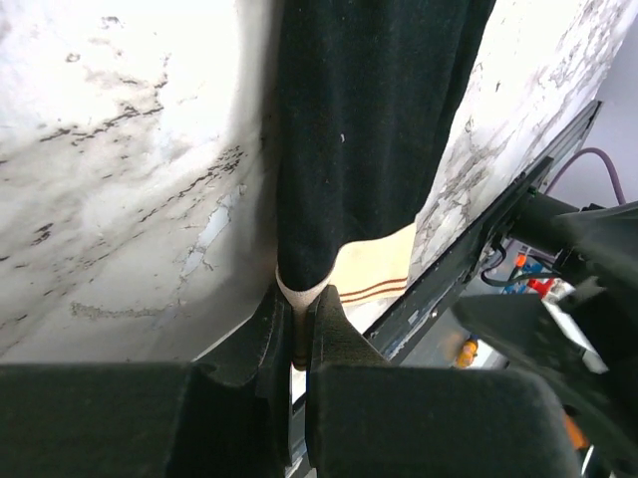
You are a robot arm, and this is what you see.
Operator: Find the distance between the surface at <563, 276> and the camera.
1) 80 cm 2) 42 cm
Robot: 2)
Operator: Please verify whether the lens is less than 15 cm from the surface at <374, 76>.
1) Yes 2) No
Robot: 1)
Operator: What is the true 3D distance from the surface at <566, 297> to the surface at <442, 174>?
1) 11 cm 2) 17 cm
Robot: 1)
Operator: Does the surface at <566, 297> fall at a range of less than 10 cm from the camera?
1) Yes 2) No
Robot: 2)
Operator: From this vantage point, how far off is the surface at <442, 174>?
1) 23 cm 2) 5 cm 3) 50 cm 4) 11 cm
Robot: 1)
Operator: What distance separates the surface at <600, 358> from the camera?
1) 21 cm 2) 34 cm
Robot: 1)
Operator: Of the surface at <497, 194> and the surface at <218, 243>, which lies nearer to the camera?
1) the surface at <497, 194> 2) the surface at <218, 243>
Robot: 2)
Operator: The surface at <218, 243> from the surface at <600, 358>, distance?
1) 11 cm 2) 44 cm 3) 5 cm 4) 22 cm
Robot: 4)
